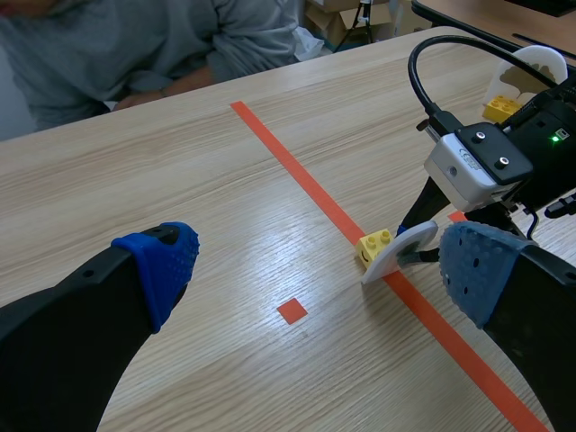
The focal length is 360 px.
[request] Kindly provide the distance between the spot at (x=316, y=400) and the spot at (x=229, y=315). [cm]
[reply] 10.0
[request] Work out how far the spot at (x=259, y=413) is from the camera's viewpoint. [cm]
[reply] 25.9
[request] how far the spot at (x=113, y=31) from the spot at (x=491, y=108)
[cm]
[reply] 62.6
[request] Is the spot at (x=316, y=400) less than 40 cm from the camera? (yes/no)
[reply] yes
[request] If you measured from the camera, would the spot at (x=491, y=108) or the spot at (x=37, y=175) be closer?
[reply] spot at (x=37, y=175)
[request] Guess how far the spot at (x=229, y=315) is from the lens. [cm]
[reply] 30.8
